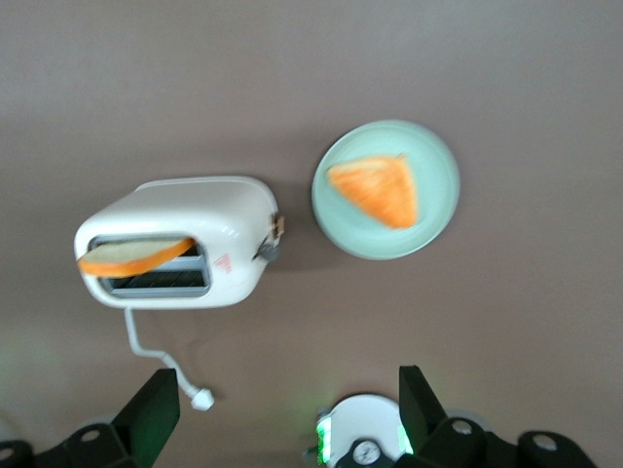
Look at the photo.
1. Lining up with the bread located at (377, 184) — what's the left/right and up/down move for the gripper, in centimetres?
Right by 9cm, then up by 7cm.
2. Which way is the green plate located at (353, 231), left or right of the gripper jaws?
Right.
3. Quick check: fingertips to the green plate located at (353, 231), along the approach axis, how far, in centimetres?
42cm.
